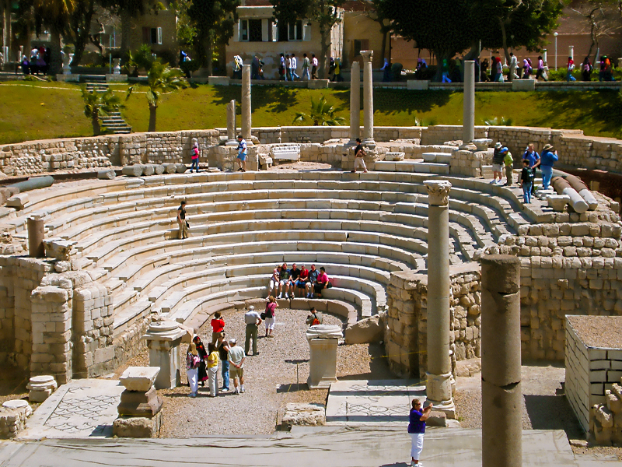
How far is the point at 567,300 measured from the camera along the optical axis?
18864mm

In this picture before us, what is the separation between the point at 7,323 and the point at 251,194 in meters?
10.7

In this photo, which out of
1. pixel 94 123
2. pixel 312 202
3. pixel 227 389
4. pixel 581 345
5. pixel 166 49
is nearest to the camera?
pixel 581 345

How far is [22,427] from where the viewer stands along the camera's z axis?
14.4 metres

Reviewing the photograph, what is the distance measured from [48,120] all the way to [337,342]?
24595 mm

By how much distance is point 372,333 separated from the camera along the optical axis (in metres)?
20.0

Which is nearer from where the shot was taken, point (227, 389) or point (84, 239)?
point (227, 389)

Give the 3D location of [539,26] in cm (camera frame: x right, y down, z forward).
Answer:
(1165, -1051, 4116)

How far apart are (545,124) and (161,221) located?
19.3 m

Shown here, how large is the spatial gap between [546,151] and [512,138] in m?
10.6

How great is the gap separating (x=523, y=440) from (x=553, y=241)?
7.27 m

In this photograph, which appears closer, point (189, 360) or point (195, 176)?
point (189, 360)

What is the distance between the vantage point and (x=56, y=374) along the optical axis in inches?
698

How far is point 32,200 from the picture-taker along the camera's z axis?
2352cm

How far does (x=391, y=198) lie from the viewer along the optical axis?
2734 cm

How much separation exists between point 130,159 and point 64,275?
564 inches

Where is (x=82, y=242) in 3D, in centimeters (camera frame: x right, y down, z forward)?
(-630, 25, 2209)

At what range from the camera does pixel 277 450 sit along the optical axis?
13064mm

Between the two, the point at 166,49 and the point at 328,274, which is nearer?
the point at 328,274

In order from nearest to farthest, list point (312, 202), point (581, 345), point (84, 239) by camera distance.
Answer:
point (581, 345), point (84, 239), point (312, 202)

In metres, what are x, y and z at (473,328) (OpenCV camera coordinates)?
(3.65, 2.13, 18.08)

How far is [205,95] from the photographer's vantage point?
139 ft

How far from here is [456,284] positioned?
17419mm
